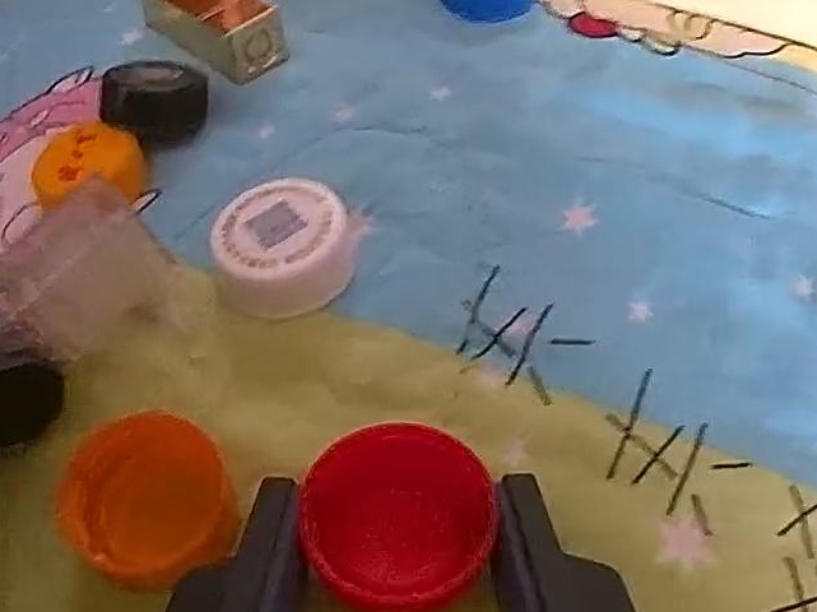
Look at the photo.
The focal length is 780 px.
Q: After rotating the photo 90 degrees counterclockwise, is the black cap at pixel (158, 100) lower or higher than the red cap at pixel (399, 502)?
A: Lower.
Q: To move the black cap at pixel (158, 100) to the centre of the picture, should it be slid right or left?
A: Right.
Q: Would a student be correct in claiming the camera is closer to the black cap at pixel (158, 100) than to the red cap at pixel (399, 502)?
A: No.
Q: If pixel rows were numbered from the bottom of the photo upward, which of the white cap at pixel (286, 244) or the red cap at pixel (399, 502) would sit on a lower-numbered row?
A: The red cap.
